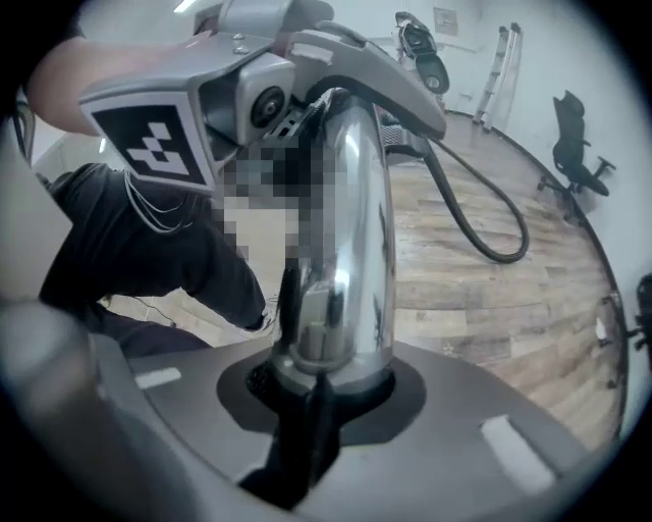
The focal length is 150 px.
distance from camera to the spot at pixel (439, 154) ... 39 in.
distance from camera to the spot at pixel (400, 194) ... 31 in.
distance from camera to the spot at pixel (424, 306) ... 19 in.
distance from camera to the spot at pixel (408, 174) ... 34 in.
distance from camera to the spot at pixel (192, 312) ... 25 in.
